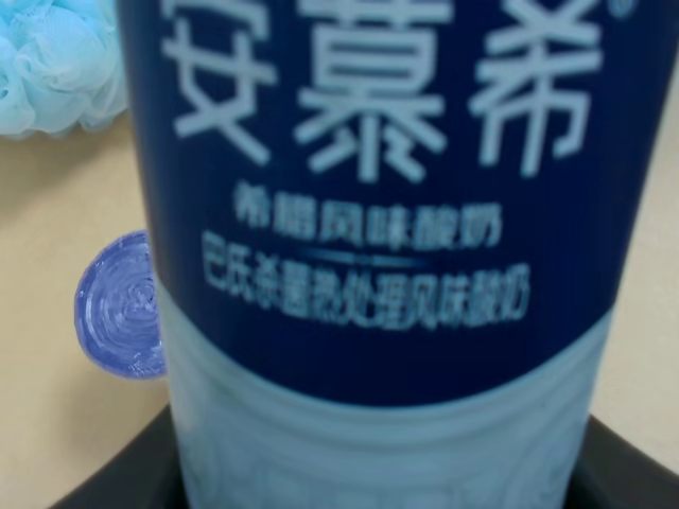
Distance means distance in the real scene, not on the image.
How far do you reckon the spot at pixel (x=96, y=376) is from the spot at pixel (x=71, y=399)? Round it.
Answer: 2 cm
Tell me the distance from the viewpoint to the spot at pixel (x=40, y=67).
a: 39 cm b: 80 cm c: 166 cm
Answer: a: 39 cm
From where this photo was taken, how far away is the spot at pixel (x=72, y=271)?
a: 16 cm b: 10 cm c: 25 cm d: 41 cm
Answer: d: 41 cm
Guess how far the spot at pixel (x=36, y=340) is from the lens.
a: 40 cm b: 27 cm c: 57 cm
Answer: a: 40 cm
